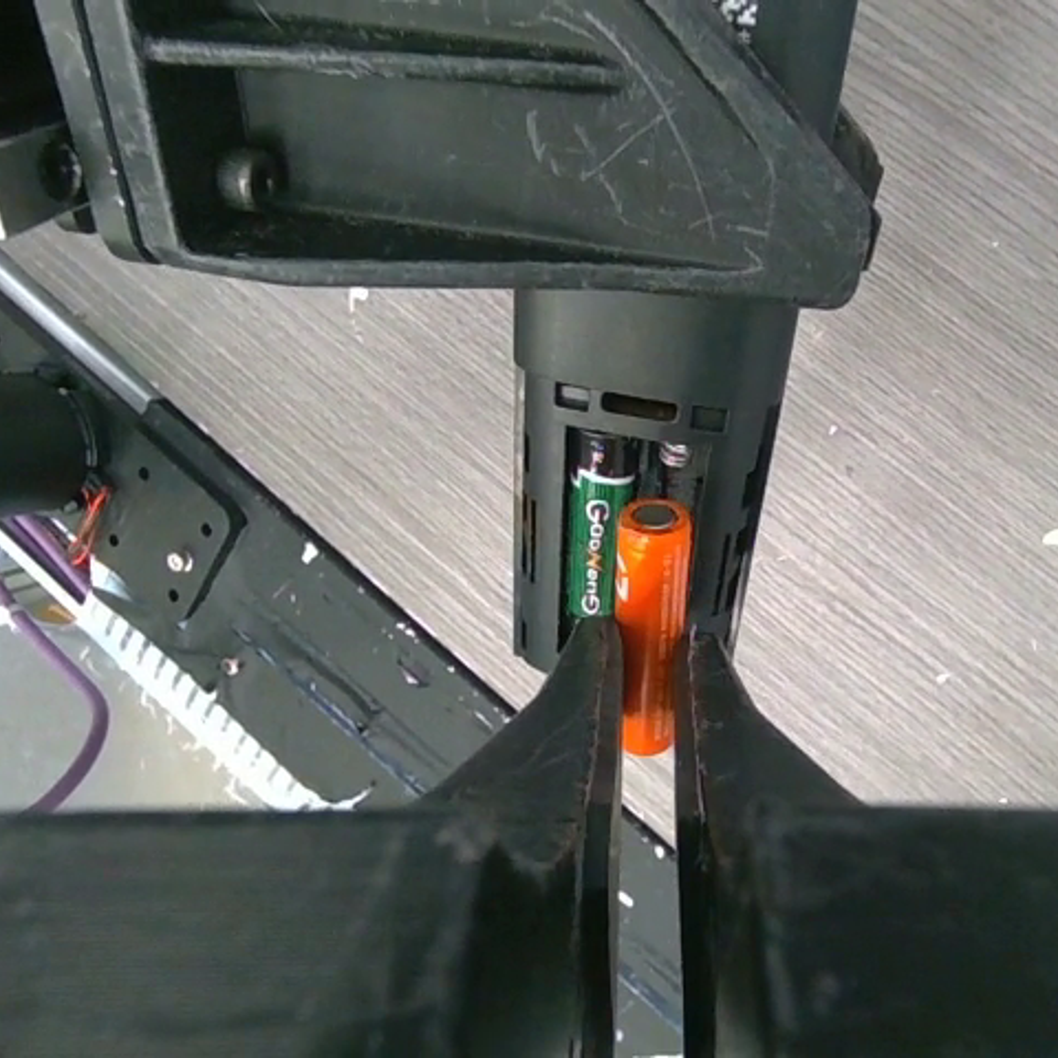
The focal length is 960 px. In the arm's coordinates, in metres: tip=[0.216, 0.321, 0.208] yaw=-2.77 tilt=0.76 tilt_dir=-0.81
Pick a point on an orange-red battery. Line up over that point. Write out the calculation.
Orange-red battery: pixel (657, 523)
Spot straight below the gripper: (853, 481)
Error right in the picture ≈ 0.004 m
Error up in the picture ≈ 0.020 m, after correcting for the viewing angle (in raw pixels, the point is below the landing spot)
Picture right, in the arm's axes = (cos(yaw), sin(yaw)) = (cos(-2.77), sin(-2.77)) = (-0.932, -0.363)
Picture up, in the arm's axes = (-sin(yaw), cos(yaw)) = (0.363, -0.932)
Move = error right × picture right + error up × picture up = 0.004 × (-0.932, -0.363) + 0.020 × (0.363, -0.932) = (0.004, -0.020) m
New position = tip + move = (0.216, 0.321) + (0.004, -0.020) = (0.220, 0.301) m
Length of the move = √(0.004² + (-0.020)²) = 0.02040 m
Lined up before moving (within 0.02 m)? 0.02040 ≥ 0.02, so no
